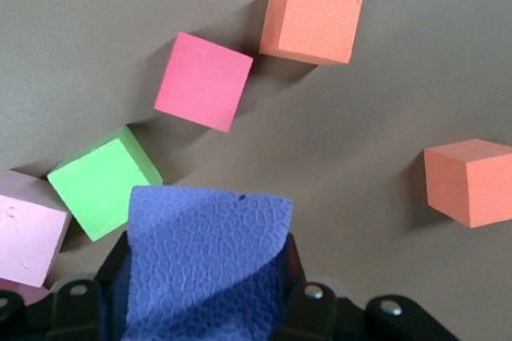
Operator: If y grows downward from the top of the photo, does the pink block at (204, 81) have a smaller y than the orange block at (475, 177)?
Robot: yes
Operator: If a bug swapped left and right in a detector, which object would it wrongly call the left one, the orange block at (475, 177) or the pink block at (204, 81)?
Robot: the orange block
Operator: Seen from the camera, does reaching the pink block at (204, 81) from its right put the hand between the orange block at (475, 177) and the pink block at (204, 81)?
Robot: yes
